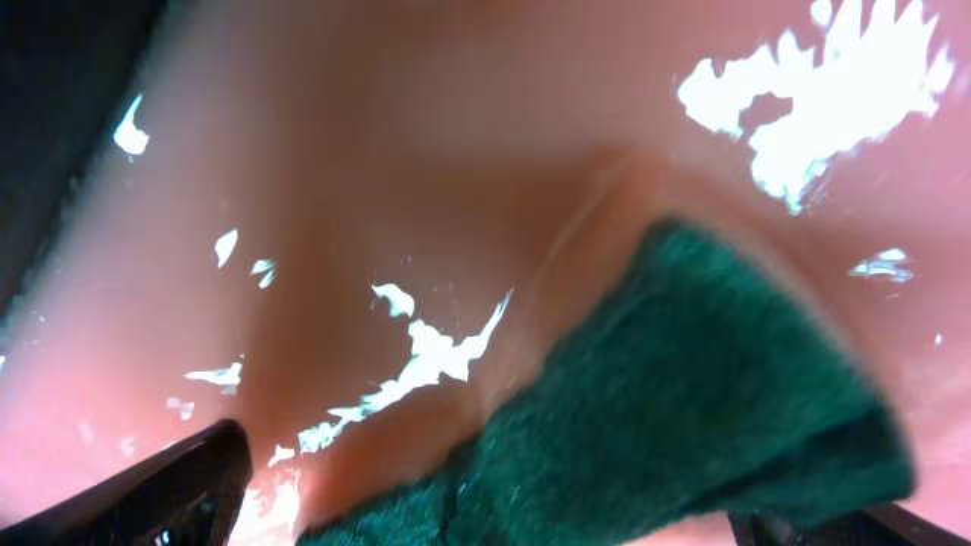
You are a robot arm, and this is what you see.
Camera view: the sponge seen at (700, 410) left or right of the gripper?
right

